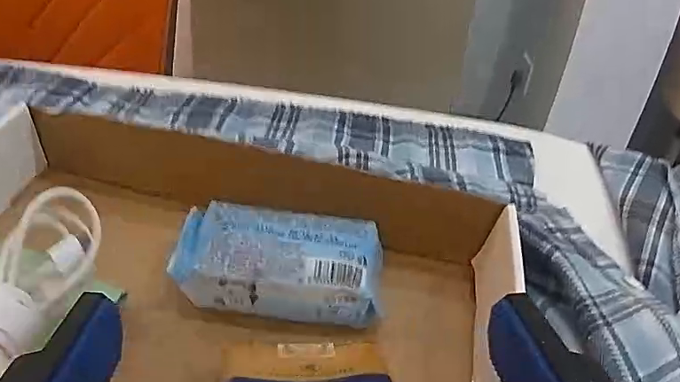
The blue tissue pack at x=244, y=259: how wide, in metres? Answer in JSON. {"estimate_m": 0.043}
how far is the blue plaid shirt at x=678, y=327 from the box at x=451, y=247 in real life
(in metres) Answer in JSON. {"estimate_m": 0.115}
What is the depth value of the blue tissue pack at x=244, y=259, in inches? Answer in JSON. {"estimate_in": 8.0}
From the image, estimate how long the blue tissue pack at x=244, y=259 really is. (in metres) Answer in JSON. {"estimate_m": 0.082}
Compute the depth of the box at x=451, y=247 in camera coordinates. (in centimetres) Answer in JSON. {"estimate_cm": 23.7}
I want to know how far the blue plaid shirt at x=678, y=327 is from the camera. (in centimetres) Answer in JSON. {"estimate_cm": 19.1}
